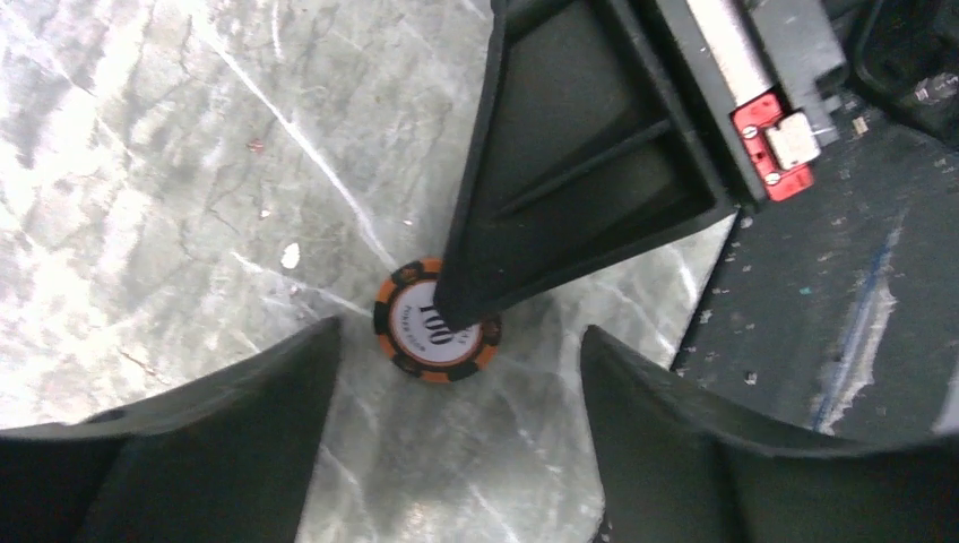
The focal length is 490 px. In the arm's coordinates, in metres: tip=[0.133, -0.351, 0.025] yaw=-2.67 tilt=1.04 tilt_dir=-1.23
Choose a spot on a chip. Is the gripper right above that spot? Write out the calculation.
Chip: at (441, 355)
Going straight down, the gripper lands at: (458, 331)
Error right in the picture ≈ -0.004 m
Error up in the picture ≈ -0.007 m
Picture right, in the arm's axes = (cos(yaw), sin(yaw)) = (cos(-2.67), sin(-2.67)) = (-0.891, -0.454)
Picture up, in the arm's axes = (-sin(yaw), cos(yaw)) = (0.454, -0.891)
Move = error right * picture right + error up * picture up = -0.004 * (-0.891, -0.454) + (-0.007) * (0.454, -0.891) = (0.000, 0.008) m
Goal = tip + move = (0.133, -0.351) + (0.000, 0.008) = (0.133, -0.343) m
Length of the move = sqrt(0.000^2 + 0.008^2) = 0.008 m
Lined up (within 0.02 m)? 0.008 < 0.02, so yes
